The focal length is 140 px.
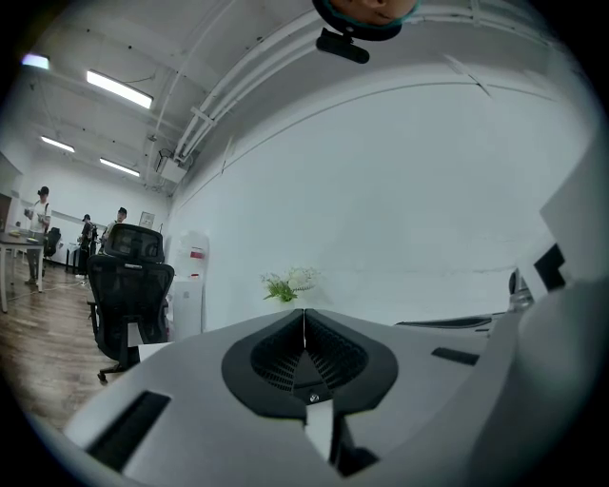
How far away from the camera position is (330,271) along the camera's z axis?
56.2 cm

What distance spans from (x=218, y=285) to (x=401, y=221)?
4.106 feet

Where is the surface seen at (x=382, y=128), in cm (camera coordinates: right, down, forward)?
(38.5, -56.1, 55.5)

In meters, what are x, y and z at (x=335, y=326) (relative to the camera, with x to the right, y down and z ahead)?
(0.019, 0.052, 0.078)

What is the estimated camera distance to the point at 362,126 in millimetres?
617

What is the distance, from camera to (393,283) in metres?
0.430

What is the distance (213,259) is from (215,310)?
17.29 inches

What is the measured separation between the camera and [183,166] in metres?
2.332

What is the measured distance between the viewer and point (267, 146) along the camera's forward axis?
3.436ft

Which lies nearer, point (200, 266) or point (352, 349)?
point (352, 349)

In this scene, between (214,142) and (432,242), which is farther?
(214,142)

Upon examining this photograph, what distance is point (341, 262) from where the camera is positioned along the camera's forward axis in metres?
0.545

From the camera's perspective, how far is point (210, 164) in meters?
1.834

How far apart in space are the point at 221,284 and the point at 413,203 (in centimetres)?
126.9

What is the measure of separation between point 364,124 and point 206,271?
163.7 cm

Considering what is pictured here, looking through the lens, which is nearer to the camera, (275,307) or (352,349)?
(352,349)

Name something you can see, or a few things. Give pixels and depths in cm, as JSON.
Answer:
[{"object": "small plant", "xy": [288, 284], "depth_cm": 46.6}]

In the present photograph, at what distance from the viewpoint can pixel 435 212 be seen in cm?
39.3
